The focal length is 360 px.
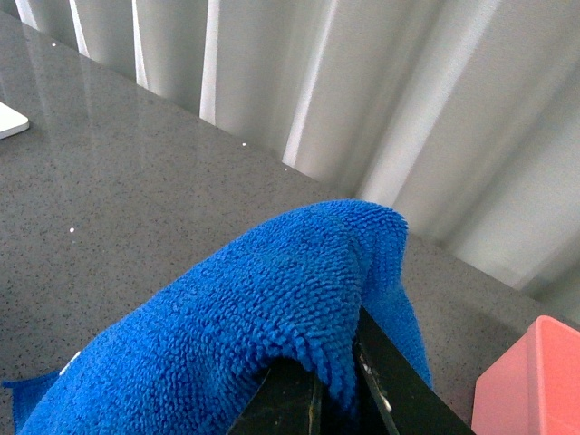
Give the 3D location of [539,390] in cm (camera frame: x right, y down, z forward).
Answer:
(17.7, 11.9, 25.4)

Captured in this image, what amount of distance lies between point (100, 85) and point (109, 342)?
0.647 m

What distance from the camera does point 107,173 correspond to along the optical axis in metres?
0.460

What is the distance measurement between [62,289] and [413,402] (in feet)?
1.179

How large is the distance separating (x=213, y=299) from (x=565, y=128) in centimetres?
44.5

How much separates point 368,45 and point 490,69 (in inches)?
5.54

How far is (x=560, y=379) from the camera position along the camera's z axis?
1.054 ft

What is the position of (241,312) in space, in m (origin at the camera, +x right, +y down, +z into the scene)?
(-0.010, 0.019, 0.077)

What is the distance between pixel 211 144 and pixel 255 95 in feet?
0.335

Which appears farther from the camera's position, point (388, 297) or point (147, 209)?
point (147, 209)

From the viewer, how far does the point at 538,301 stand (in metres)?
0.494

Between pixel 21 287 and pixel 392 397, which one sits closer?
pixel 392 397

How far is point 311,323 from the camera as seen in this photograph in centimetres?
7.1

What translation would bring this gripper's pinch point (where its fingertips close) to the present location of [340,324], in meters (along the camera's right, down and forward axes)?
(0.002, -0.002, -0.028)

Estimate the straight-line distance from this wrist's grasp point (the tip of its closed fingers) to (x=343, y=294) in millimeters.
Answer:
24

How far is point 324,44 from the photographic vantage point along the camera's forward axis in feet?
1.405

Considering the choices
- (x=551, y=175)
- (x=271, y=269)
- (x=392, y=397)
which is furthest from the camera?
(x=551, y=175)

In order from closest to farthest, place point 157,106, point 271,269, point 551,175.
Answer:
point 271,269 < point 551,175 < point 157,106

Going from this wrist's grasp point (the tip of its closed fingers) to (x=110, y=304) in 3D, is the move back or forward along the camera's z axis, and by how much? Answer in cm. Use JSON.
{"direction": "forward", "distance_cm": 23.3}

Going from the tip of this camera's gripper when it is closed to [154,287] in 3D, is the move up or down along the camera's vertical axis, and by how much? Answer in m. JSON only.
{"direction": "down", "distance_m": 0.042}

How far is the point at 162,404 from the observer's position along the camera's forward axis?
0.257 feet

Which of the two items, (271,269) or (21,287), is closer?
(271,269)

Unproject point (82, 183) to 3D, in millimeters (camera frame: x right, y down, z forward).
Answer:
(-254, -47, 439)

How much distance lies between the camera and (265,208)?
1.568ft

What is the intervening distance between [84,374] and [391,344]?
8.1 cm

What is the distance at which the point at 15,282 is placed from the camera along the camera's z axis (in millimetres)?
328

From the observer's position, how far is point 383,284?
0.355 ft
